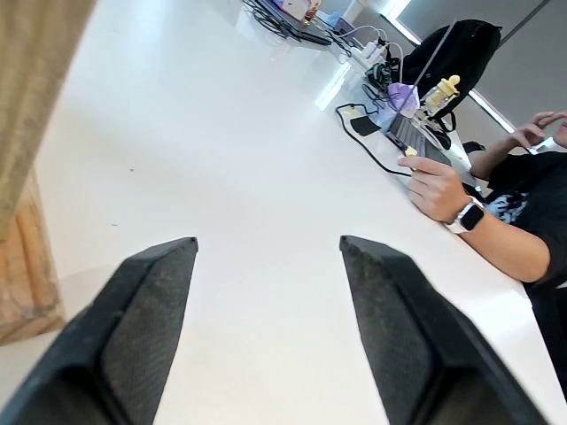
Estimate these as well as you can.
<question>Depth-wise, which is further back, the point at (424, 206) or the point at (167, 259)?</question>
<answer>That would be the point at (424, 206).</answer>
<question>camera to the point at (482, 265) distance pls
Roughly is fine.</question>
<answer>Maybe 49 cm.</answer>
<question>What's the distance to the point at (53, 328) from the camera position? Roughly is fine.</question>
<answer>About 12 cm from the camera.</answer>
